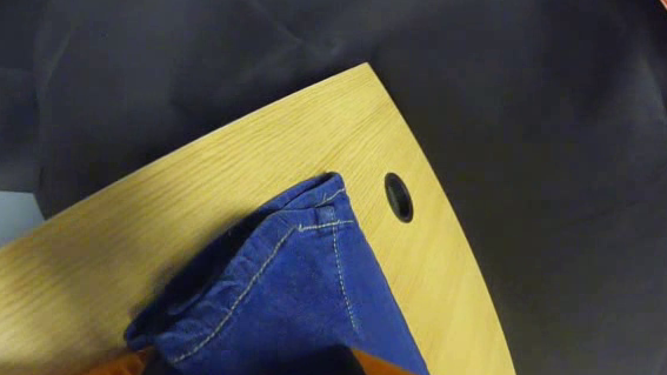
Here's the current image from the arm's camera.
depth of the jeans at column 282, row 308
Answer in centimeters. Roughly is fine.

14 cm

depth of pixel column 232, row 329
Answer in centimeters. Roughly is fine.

12 cm

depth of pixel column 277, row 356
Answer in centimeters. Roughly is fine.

13 cm

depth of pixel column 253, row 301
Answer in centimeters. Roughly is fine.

13 cm

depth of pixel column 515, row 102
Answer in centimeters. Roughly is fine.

33 cm

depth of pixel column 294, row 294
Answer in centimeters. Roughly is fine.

15 cm

